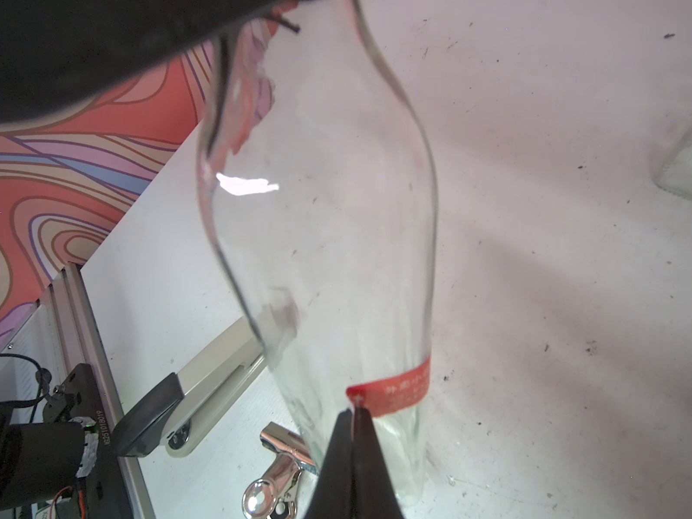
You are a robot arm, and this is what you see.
Q1. The spot at pixel [196, 362] is less than 0.2m from camera, true? Return a boolean.
A1. False

Q2. The spot at pixel [506, 123] is less than 0.12m from camera, true? Return a boolean.
A2. False

Q3. The spot at pixel [434, 417] is less than 0.42m from camera, true? Return a boolean.
A3. True

